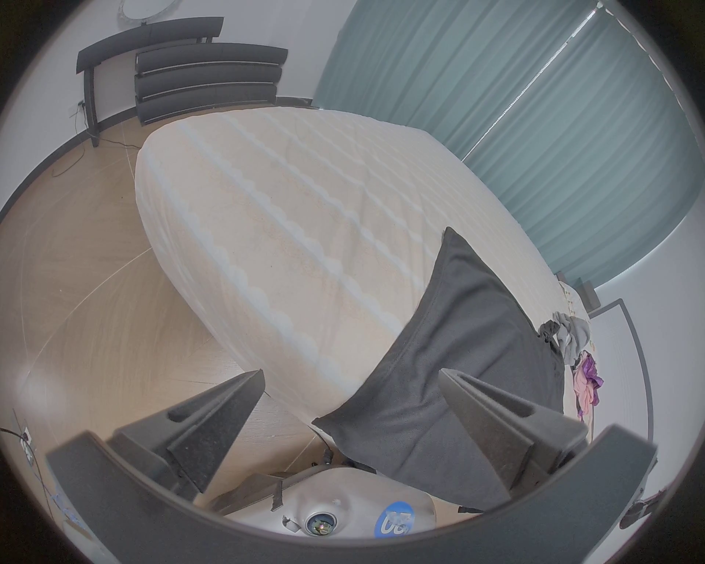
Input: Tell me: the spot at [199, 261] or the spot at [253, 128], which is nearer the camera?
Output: spot at [199, 261]
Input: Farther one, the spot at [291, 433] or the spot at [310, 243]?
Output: spot at [291, 433]
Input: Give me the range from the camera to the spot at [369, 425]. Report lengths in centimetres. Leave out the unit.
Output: 14.8
